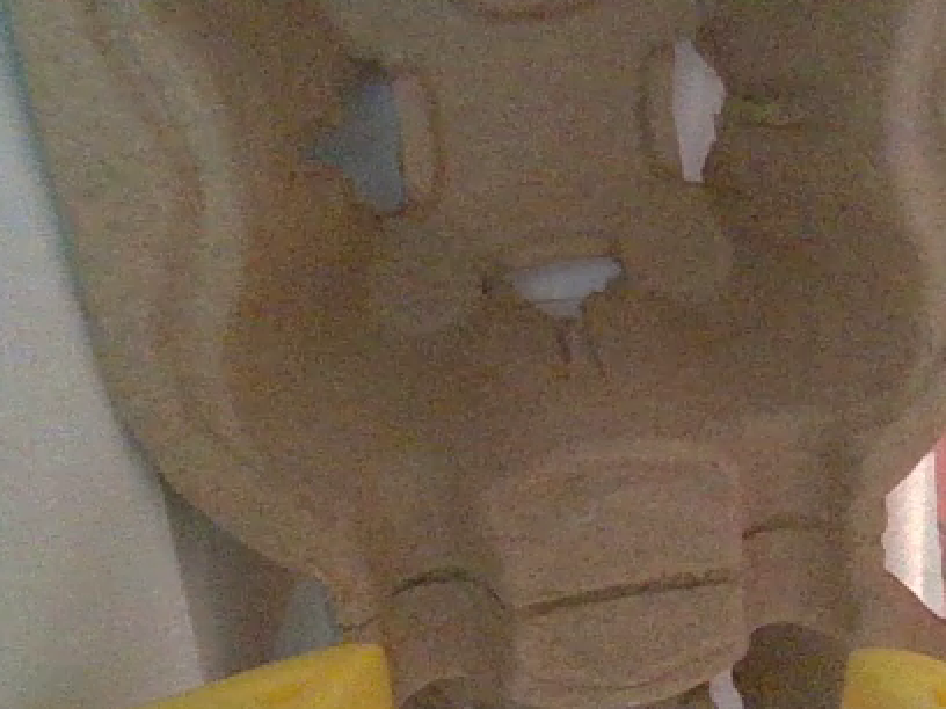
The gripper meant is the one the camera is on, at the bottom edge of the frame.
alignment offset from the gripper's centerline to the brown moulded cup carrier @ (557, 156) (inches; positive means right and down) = -0.3, -1.8
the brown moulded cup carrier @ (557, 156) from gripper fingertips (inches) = 2.5
